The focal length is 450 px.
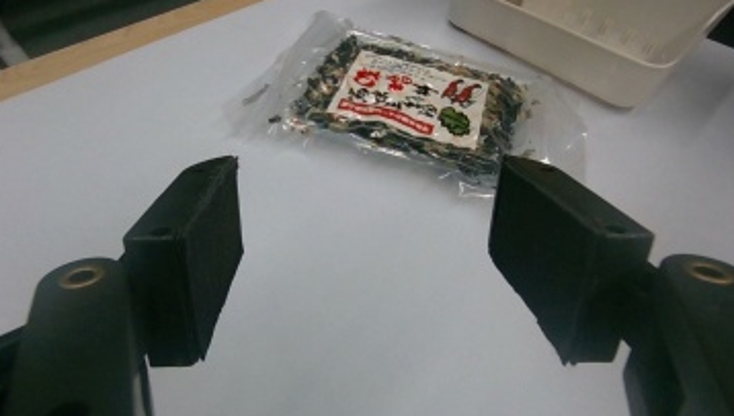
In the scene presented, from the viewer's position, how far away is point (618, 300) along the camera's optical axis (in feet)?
0.264

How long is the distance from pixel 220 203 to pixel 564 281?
0.223ft

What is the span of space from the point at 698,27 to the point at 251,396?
0.524 m

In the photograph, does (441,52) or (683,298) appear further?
(441,52)

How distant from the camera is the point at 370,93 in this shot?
37.0 cm

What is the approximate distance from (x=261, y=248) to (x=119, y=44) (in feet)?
0.979

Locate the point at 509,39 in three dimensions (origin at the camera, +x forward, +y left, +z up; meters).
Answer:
(0.449, -0.141, 0.167)

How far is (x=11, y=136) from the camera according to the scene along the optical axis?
31.3 cm

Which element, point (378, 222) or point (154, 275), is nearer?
point (154, 275)

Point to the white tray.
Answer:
[614,35]

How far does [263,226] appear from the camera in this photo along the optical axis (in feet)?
0.953

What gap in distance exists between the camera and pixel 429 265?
0.945 feet

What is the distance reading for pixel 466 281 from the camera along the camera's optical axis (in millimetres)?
283

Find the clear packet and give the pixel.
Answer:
(415, 101)

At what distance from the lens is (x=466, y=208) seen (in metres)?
0.324

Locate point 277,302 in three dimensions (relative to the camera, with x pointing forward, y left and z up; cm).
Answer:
(25.7, 5.2, -5.5)

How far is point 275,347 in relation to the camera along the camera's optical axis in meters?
0.239

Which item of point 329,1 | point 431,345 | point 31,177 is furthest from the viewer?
point 329,1

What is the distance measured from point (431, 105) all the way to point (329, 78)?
0.090 metres
